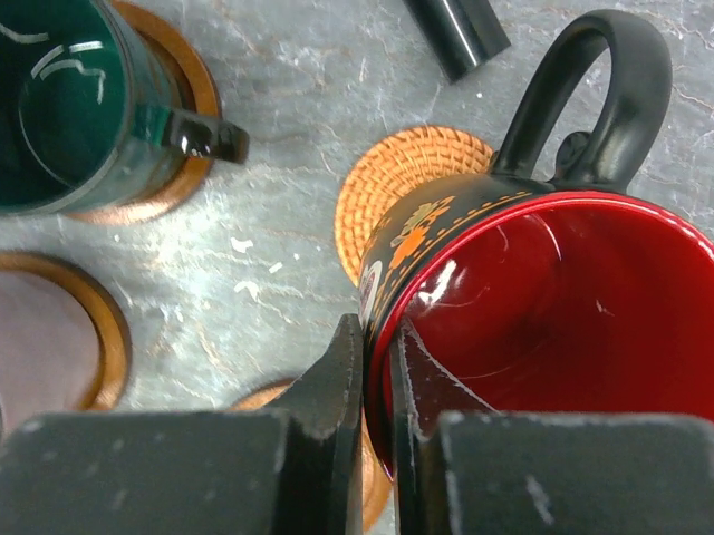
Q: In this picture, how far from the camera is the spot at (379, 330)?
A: Approximately 11.0 cm.
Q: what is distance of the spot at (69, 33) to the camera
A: Approximately 22.0 cm.
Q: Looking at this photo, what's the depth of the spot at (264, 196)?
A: Approximately 26.4 cm.
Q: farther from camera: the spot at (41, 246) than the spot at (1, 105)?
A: Yes.
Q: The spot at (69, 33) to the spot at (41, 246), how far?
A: Approximately 10.8 cm.
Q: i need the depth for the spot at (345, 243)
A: Approximately 26.5 cm.
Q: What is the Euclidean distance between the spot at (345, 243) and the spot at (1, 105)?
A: Approximately 16.7 cm.
